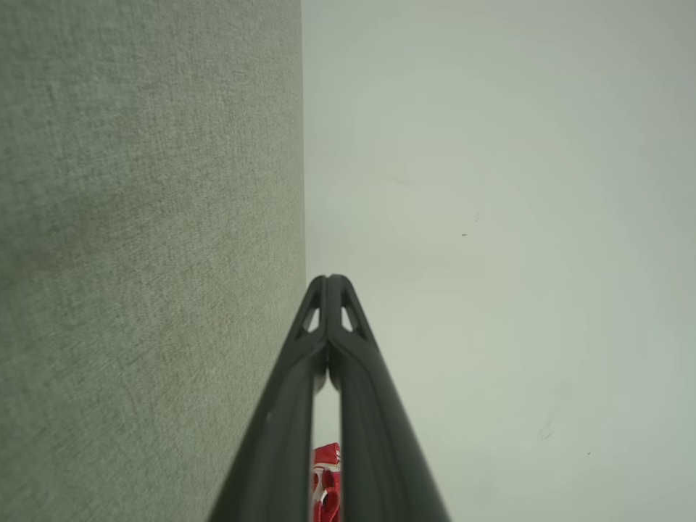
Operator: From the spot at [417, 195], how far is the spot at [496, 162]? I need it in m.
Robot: Roughly 0.09 m.
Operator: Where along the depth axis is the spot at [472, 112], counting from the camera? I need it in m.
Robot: Roughly 0.38 m.
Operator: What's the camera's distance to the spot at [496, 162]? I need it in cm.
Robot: Roughly 39 cm.
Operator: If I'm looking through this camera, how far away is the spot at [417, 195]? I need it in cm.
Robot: Roughly 41 cm.
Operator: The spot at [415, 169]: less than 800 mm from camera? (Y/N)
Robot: Y.
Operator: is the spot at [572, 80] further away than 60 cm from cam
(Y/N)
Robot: N.
